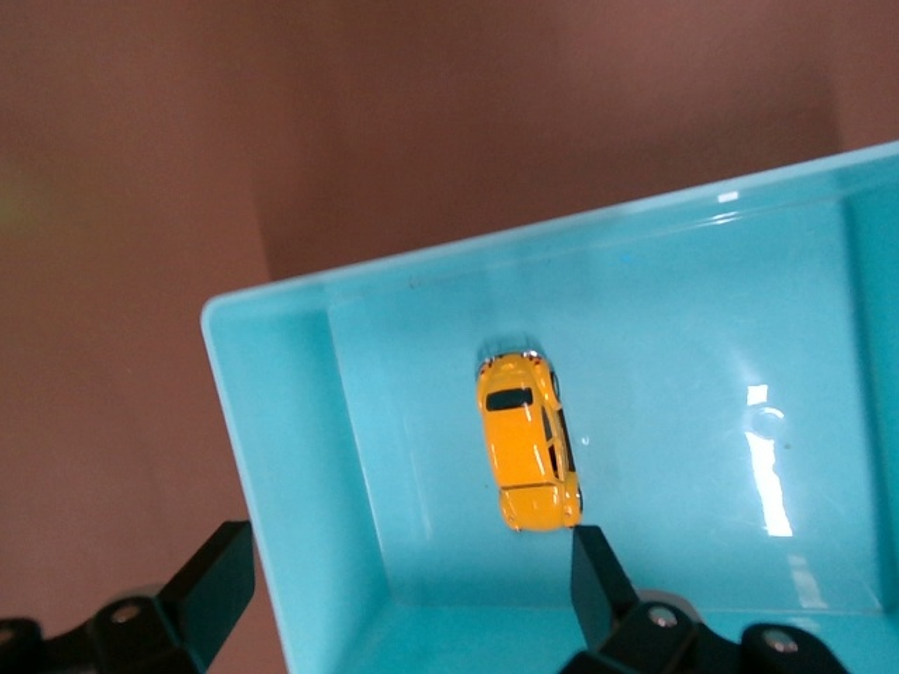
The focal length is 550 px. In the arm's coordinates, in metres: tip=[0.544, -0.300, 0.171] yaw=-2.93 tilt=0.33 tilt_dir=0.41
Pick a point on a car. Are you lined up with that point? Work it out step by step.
Car: at (530, 441)
Where the gripper would land: (512, 402)
Error right in the picture ≈ 0.010 m
Error up in the picture ≈ -0.021 m
Picture right, in the arm's axes = (cos(yaw), sin(yaw)) = (cos(-2.93), sin(-2.93)) = (-0.978, -0.210)
Picture up, in the arm's axes = (-sin(yaw), cos(yaw)) = (0.210, -0.978)
Move = error right × picture right + error up × picture up = 0.010 × (-0.978, -0.210) + (-0.021) × (0.210, -0.978) = (-0.014, 0.018) m
Goal = tip + move = (0.544, -0.300) + (-0.014, 0.018) = (0.530, -0.282) m
Length of the move = √((-0.014)² + 0.018²) = 0.023 m
Lined up (within 0.02 m)? 0.023 ≥ 0.02, so no
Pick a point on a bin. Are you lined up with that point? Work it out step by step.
Bin: at (267, 450)
Where the gripper would land: (512, 402)
Error right in the picture ≈ -0.123 m
Error up in the picture ≈ -0.021 m
Picture right, in the arm's axes = (cos(yaw), sin(yaw)) = (cos(-2.93), sin(-2.93)) = (-0.978, -0.210)
Picture up, in the arm's axes = (-sin(yaw), cos(yaw)) = (0.210, -0.978)
Move = error right × picture right + error up × picture up = -0.123 × (-0.978, -0.210) + (-0.021) × (0.210, -0.978) = (0.116, 0.046) m
Goal = tip + move = (0.544, -0.300) + (0.116, 0.046) = (0.660, -0.254) m
Length of the move = √(0.116² + 0.046²) = 0.125 m
Lined up (within 0.02 m)? 0.125 ≥ 0.02, so no
